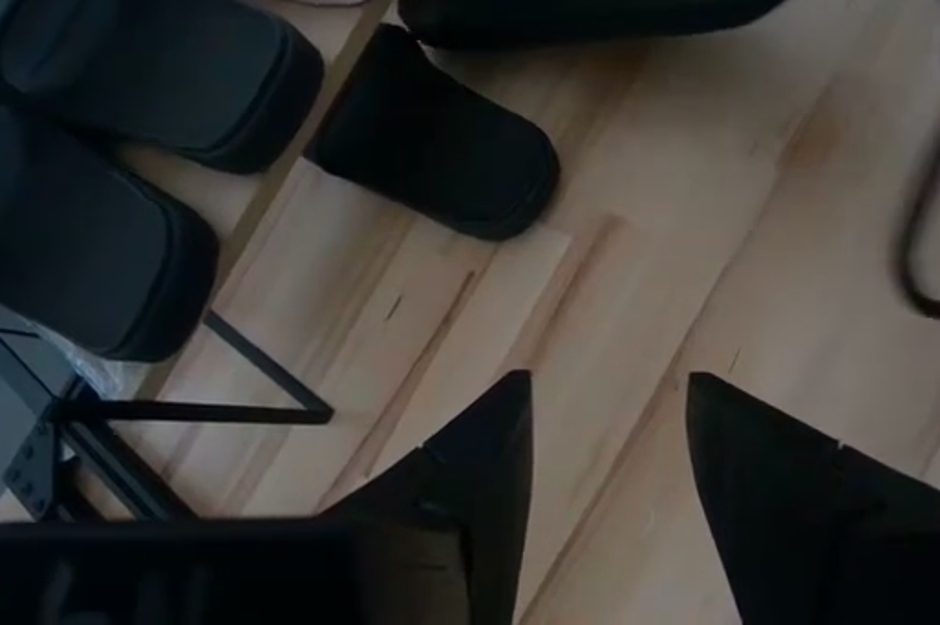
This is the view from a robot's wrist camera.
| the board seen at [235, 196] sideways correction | 15.6cm left |
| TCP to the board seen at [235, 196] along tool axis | 16.9cm |
